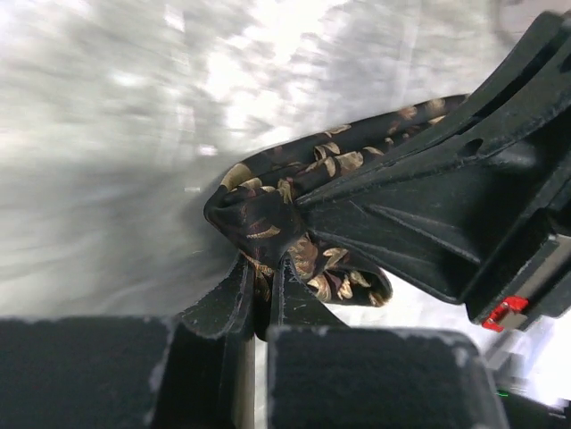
Query: Determine the additional camera distance of pixel [166, 171] over pixel [225, 413]. Report lengths in mm. Tell me briefly.
Result: Around 89 mm deeper.
Query: Depth to pixel [250, 73], please. Report lengths in mm. Tell me briefly.
Result: About 175 mm from the camera.
Query: What's the z-distance of pixel [181, 207] from the camera? Report lengths in mm. Tell me briefly.
Result: Maybe 156 mm.
Query: What's the depth of pixel [487, 96] in this frame? Report lengths in mm. Answer in a sentence.
Result: It's 121 mm away.
Query: Pixel [431, 155] — depth? Report lengths in mm. Tell me briefly.
Result: Roughly 123 mm.
Query: How distant is pixel [181, 207] from pixel [487, 96]? Report lengths in mm. Tell me briefly.
Result: 128 mm
Query: Guess how far pixel [522, 99] is from the lens. Report lengths in mm. Tell me briefly.
Result: About 104 mm from the camera.
